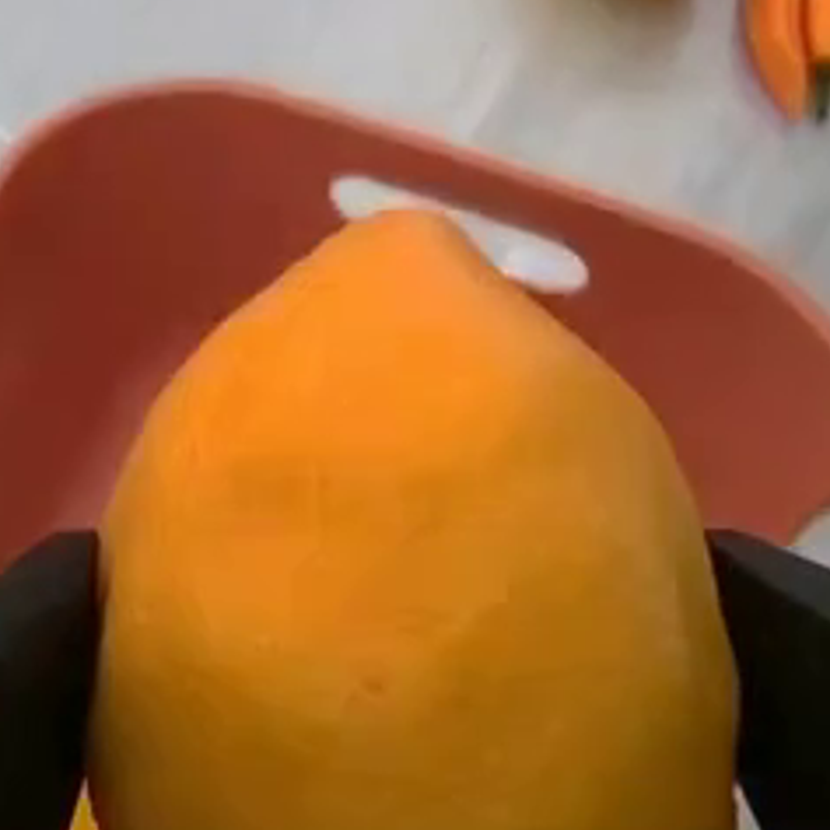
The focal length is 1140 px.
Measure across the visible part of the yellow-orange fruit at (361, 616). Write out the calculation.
Actual size ≈ 4.9 cm
Endpoints: (103, 616), (719, 616)
Apparent size = 719 - 103 = 616 px
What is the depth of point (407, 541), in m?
0.081
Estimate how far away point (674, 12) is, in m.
0.288
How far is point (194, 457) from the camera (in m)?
0.092
